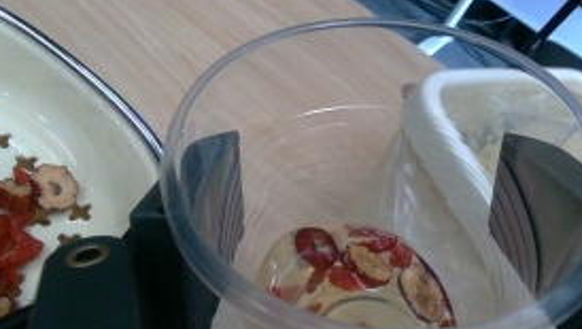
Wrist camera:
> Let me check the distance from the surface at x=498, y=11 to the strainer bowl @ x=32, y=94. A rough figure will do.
208 cm
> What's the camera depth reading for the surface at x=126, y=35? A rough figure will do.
36 cm
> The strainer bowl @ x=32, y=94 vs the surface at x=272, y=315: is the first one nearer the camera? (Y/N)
N
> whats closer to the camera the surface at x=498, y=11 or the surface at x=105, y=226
the surface at x=105, y=226
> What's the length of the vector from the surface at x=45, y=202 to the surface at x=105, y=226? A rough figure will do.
2 cm
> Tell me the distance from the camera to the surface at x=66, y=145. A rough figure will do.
16 cm
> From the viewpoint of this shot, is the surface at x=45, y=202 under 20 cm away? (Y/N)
Y
